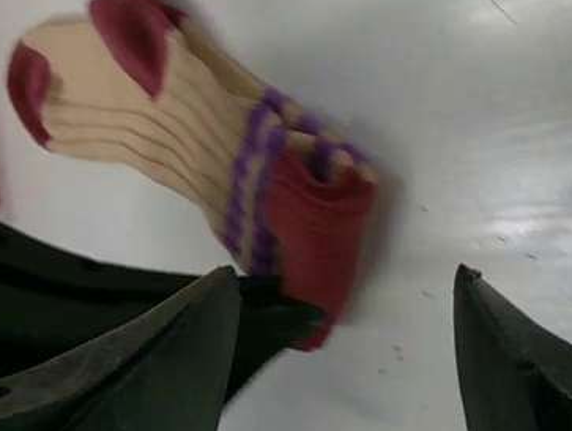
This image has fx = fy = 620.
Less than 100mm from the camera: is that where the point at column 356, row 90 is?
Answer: No.
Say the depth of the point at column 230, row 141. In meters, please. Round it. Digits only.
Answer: 0.25
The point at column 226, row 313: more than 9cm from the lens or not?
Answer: Yes.
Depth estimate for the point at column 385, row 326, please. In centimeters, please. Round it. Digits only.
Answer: 24
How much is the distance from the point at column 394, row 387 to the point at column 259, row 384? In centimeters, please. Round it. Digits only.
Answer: 11
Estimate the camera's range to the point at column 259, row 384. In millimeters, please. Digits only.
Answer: 333
